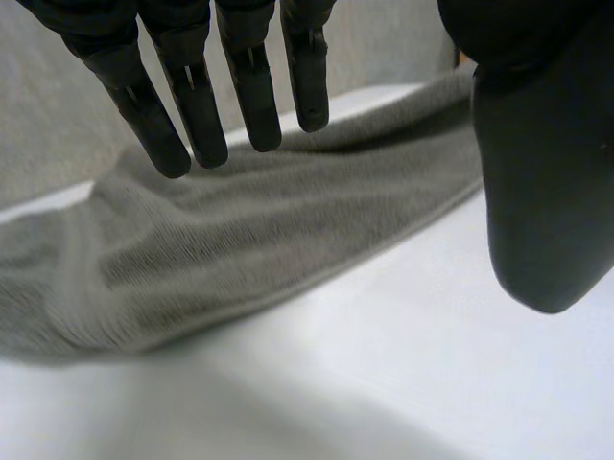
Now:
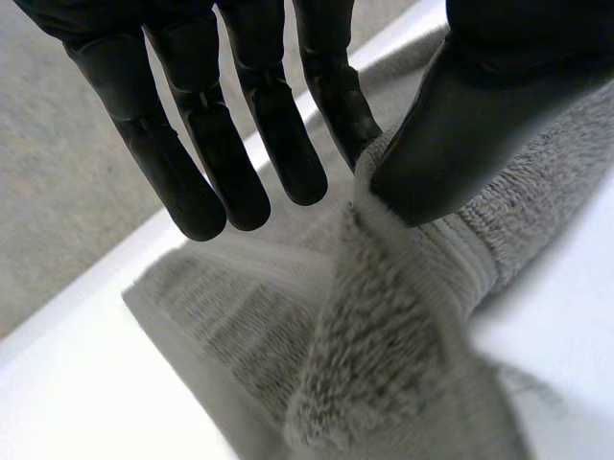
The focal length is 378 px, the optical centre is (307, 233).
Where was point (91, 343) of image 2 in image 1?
out of view
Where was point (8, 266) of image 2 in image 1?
out of view
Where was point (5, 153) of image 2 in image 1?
out of view
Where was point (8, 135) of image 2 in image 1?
out of view
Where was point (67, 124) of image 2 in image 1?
out of view
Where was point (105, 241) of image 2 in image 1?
out of view
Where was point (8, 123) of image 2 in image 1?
out of view
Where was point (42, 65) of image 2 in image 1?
out of view
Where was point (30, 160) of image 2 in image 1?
out of view
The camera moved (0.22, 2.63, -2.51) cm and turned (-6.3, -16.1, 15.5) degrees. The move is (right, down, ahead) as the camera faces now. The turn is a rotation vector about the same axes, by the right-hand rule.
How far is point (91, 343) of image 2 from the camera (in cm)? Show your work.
In image 1: out of view, so can't triangulate
Estimated depth ≈ 42.2 cm
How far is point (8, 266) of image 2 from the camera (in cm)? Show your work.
In image 1: out of view, so can't triangulate
Estimated depth ≈ 54.5 cm
